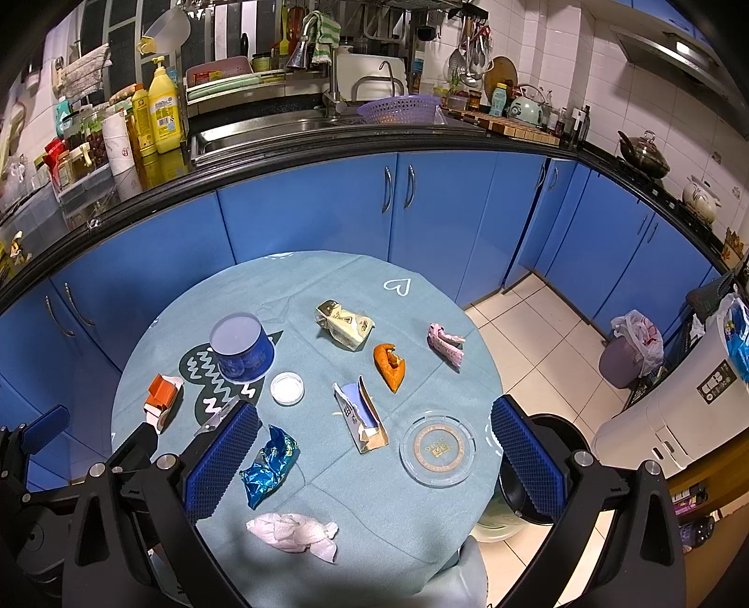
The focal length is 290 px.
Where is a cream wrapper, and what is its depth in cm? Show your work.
Location: (344, 325)
Edges: (317, 311), (367, 338)
Size in pixels = sqrt((367 - 317)^2 + (338 - 311)^2) = 57 px
Physical size ≈ 7.5 cm
Distance from the camera = focal length * physical size / size in pixels = 290 * 7.5 / 57 = 38.2 cm
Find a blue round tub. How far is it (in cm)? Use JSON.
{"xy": [241, 348], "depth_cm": 31.1}
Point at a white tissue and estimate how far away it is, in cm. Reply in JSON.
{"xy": [295, 532], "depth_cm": 19.9}
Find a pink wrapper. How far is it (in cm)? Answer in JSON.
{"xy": [445, 345], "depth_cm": 35.7}
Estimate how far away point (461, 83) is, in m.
0.92
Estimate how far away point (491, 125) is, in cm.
70.1
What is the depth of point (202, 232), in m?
0.43
